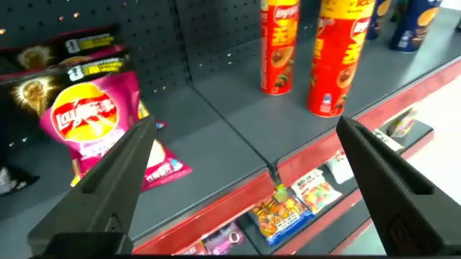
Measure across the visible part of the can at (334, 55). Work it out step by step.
Actual size ≈ 6.8 cm
Edges: (313, 52), (358, 60)
Apparent size = √((358 - 313)² + (60 - 52)²) = 46 px
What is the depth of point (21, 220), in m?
0.325
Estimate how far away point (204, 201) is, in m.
0.318
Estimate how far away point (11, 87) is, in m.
0.302
